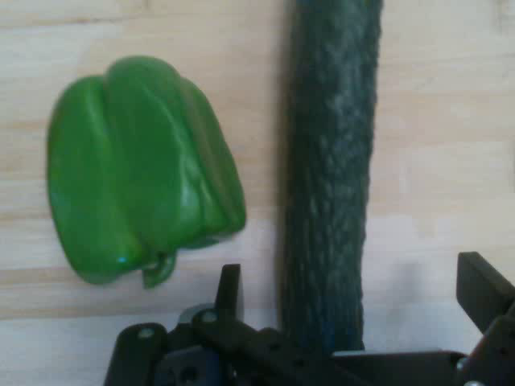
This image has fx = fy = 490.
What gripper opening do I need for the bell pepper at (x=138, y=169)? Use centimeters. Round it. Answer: From the image, the width of the bell pepper at (x=138, y=169) is estimated at 8 cm.
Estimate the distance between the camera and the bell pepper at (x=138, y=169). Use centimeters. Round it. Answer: The camera is separated from the bell pepper at (x=138, y=169) by 19 cm.
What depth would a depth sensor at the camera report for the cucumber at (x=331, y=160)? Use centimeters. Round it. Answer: From the viewpoint of this photo, the cucumber at (x=331, y=160) is 20 cm away.
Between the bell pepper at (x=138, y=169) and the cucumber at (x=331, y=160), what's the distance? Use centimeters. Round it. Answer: The cucumber at (x=331, y=160) lies at a distance from the bell pepper at (x=138, y=169) of about 8 cm.
